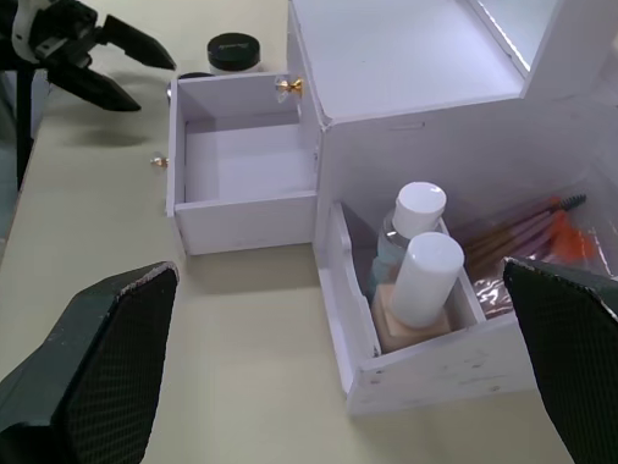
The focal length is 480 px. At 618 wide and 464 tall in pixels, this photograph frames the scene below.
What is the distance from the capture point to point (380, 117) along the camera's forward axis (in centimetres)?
25.3

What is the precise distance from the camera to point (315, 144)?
11.02 inches

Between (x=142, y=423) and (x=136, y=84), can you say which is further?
(x=136, y=84)

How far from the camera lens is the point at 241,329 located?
0.31 meters

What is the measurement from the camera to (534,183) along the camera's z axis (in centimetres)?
31.5

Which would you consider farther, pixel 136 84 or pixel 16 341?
pixel 136 84

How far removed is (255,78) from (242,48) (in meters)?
0.11

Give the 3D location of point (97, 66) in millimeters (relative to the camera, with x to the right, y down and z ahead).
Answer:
(-214, -167, 481)

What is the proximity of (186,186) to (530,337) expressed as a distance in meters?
0.30

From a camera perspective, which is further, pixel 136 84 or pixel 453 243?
pixel 136 84

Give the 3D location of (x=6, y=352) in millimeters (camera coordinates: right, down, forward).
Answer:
(-188, 75, 295)

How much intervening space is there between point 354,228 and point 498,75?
12.5cm

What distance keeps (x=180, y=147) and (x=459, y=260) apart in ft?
0.75

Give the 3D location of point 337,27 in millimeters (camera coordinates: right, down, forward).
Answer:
(19, -135, 318)

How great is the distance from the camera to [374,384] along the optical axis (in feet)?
0.80

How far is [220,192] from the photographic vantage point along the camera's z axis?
0.36 metres

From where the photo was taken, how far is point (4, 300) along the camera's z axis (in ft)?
1.04

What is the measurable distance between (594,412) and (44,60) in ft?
1.44

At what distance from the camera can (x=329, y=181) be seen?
28.5 centimetres

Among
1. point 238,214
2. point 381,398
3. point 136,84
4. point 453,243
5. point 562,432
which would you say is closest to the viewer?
point 562,432

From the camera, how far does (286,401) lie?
28.2cm

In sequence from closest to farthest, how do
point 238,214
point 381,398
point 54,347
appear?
point 54,347, point 381,398, point 238,214

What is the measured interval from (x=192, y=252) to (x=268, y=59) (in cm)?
26.1
